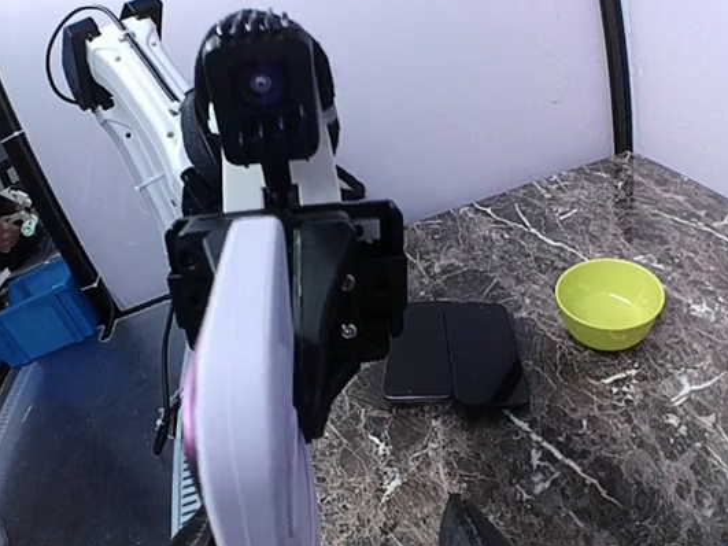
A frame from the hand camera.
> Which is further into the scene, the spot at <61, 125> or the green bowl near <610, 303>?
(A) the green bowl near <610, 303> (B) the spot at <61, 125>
(B)
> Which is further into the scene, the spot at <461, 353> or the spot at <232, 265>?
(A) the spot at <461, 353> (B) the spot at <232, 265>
(A)
